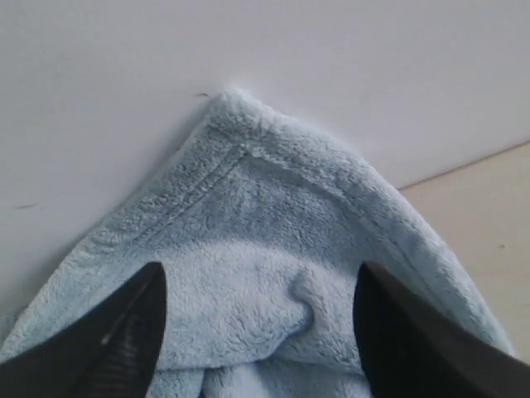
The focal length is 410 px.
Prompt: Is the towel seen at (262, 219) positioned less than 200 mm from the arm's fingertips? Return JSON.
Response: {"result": true}

